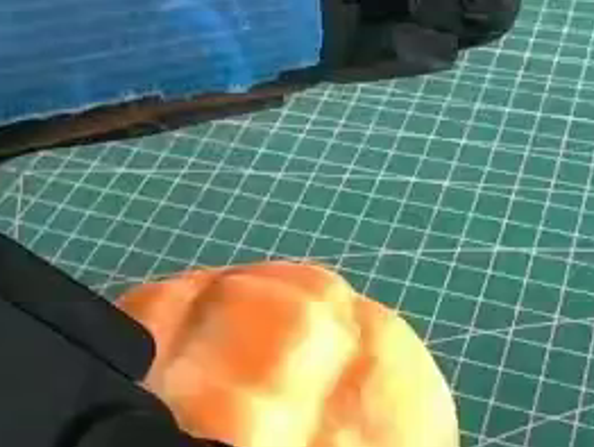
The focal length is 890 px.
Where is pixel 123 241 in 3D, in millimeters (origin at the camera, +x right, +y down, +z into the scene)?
(-48, 5, 251)

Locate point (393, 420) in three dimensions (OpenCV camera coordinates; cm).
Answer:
(1.8, 3.6, 16.1)

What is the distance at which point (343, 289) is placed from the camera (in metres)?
0.18

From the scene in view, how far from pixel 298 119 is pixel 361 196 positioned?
0.135ft

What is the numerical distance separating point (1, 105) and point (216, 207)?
0.632 feet

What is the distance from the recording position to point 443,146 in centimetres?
26.6

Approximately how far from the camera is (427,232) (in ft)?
0.79

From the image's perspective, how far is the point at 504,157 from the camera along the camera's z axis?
0.26 metres

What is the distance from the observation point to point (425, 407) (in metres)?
0.17

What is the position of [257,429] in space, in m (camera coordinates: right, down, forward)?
(-0.007, 0.035, 0.152)

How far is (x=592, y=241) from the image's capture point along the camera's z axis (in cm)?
23.4

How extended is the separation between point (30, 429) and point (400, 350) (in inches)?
3.86

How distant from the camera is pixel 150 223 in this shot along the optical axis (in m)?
0.26

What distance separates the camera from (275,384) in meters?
0.16

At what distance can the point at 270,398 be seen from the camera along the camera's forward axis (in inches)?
6.12
